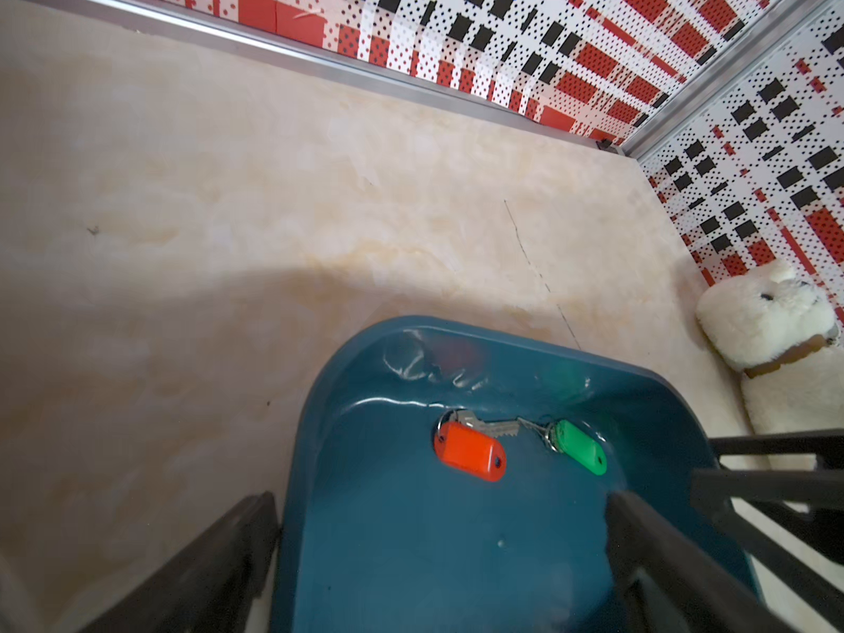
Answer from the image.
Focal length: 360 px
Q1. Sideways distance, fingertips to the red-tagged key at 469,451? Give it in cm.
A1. 1.8 cm right.

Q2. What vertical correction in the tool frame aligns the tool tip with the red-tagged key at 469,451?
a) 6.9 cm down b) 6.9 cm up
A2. a

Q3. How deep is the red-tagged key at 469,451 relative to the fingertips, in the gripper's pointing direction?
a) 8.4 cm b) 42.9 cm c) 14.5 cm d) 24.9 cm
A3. a

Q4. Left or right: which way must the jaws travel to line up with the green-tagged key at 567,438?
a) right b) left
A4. a

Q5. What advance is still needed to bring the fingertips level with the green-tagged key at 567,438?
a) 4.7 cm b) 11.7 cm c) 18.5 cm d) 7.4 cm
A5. b

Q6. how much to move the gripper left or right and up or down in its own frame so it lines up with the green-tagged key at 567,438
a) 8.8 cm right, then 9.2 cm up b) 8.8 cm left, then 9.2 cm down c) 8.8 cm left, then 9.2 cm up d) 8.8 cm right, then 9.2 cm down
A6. d

